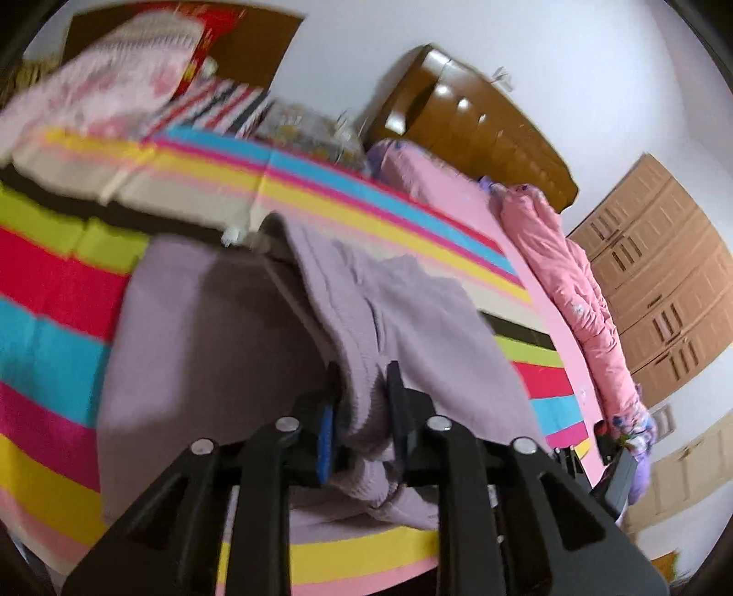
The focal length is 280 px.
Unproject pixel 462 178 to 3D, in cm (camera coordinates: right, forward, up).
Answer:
(55.0, 141.2, 69.6)

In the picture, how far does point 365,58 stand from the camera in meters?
1.054

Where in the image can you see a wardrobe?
(660, 284)

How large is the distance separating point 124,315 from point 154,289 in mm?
30

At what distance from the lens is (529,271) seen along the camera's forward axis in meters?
1.079

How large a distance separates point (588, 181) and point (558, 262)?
176.4 cm

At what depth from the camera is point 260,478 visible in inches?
2.14

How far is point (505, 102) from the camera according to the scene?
123.3cm

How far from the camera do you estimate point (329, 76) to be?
111.2 centimetres

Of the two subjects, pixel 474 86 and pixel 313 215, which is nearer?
pixel 313 215

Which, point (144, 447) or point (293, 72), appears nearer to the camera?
point (144, 447)

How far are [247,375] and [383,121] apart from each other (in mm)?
1499

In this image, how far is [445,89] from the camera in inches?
44.30

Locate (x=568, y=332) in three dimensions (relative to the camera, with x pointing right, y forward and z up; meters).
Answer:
(0.857, 0.963, -0.127)

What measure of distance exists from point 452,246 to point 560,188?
2028 millimetres

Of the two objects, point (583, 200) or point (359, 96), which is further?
point (583, 200)

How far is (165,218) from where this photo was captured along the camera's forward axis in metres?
0.237

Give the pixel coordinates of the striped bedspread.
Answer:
(55,284)

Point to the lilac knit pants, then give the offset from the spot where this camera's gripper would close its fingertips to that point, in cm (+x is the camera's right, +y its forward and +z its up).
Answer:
[220,330], offset (-9.5, 3.9, 1.6)

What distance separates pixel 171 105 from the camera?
25.49 inches
